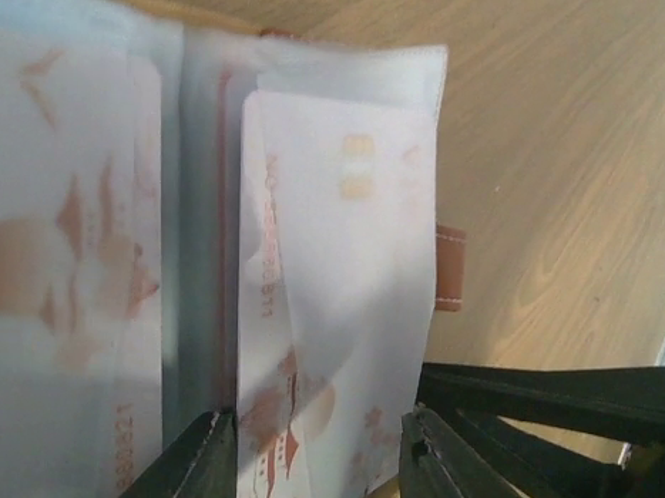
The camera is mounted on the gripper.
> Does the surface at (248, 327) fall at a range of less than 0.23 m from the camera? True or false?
true
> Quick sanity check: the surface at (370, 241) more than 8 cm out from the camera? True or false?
true
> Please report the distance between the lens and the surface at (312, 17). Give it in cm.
11.7
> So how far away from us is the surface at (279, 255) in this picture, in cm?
9.6
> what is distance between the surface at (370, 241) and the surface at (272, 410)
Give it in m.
0.038
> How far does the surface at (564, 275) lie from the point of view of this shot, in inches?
9.9
